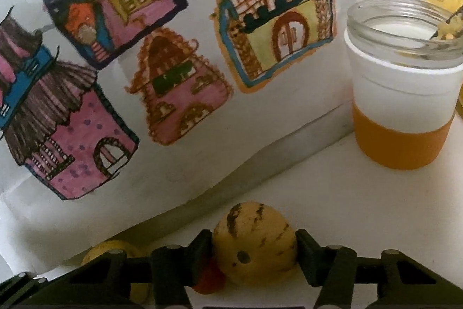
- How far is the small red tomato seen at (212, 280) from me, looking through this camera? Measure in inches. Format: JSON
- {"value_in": 6.1}
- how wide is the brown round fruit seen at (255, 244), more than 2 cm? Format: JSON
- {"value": true}
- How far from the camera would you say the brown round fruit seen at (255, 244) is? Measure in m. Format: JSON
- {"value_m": 0.115}
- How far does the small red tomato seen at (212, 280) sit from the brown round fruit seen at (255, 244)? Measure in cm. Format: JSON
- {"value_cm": 5.9}
